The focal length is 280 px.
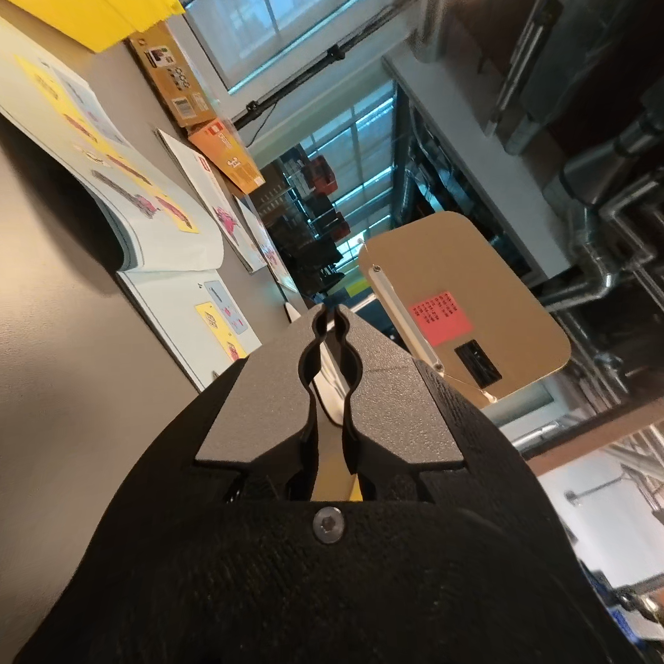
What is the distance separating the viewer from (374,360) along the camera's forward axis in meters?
0.096

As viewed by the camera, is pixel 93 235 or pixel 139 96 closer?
pixel 93 235

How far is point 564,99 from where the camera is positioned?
198.1 centimetres

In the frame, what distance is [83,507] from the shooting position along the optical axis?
9.1 cm

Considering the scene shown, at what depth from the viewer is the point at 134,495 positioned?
0.191ft

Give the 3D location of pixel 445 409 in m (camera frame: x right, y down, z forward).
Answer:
(0.031, 0.022, 0.077)

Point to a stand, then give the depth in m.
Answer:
[467, 305], 0.465 m

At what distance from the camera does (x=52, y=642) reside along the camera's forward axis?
41 millimetres

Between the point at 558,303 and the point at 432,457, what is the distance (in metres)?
3.499

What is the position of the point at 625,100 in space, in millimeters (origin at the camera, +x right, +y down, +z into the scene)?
(2308, -1826, 2193)

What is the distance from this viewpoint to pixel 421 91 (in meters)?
2.904

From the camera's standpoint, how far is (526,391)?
3732 millimetres

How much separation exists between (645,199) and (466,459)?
10.414ft

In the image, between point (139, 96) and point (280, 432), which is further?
point (139, 96)

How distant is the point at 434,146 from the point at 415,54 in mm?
957

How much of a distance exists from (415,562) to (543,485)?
18.103 ft

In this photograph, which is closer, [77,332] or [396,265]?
[77,332]

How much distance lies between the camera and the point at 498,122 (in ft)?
8.353
